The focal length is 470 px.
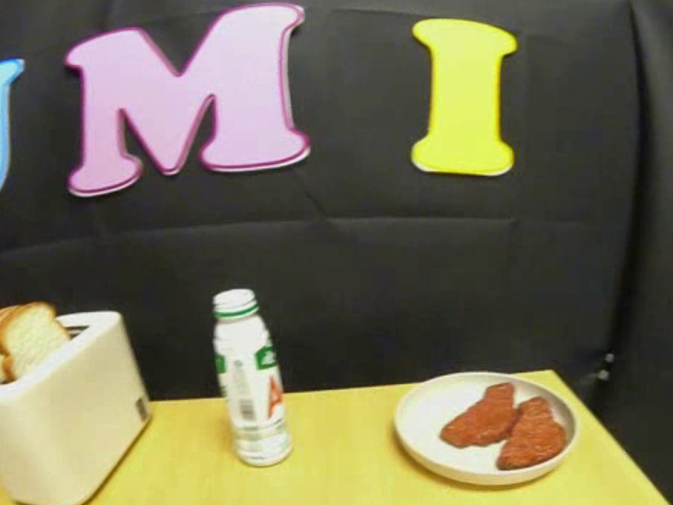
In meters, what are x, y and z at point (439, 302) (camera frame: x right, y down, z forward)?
(0.161, 0.087, 0.706)

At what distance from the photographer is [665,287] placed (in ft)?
2.18

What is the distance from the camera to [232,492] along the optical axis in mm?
387

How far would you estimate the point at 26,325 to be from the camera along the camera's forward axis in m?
0.39

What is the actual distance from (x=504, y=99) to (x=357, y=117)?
237 millimetres

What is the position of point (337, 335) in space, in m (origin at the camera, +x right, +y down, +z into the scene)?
(0.001, 0.144, 0.695)

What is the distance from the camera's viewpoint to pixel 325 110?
649 millimetres

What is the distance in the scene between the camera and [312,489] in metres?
0.38

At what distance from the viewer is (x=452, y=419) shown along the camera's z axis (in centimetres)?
47.7

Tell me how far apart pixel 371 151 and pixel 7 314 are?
524mm

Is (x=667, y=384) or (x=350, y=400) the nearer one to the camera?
(x=350, y=400)

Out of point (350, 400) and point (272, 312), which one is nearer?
point (350, 400)

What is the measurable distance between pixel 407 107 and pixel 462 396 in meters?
0.47

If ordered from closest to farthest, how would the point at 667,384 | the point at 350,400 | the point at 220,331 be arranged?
the point at 220,331
the point at 350,400
the point at 667,384

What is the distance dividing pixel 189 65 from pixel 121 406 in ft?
1.77

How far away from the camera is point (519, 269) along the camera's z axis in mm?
713

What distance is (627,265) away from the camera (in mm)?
736

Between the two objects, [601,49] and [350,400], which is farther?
[601,49]

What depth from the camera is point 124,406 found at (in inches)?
19.11

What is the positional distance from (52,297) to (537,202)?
790 millimetres

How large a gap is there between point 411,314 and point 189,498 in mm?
452

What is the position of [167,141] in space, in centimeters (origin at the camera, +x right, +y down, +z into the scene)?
(-24.4, -19.4, 63.0)

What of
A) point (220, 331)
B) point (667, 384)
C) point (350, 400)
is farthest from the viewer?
point (667, 384)
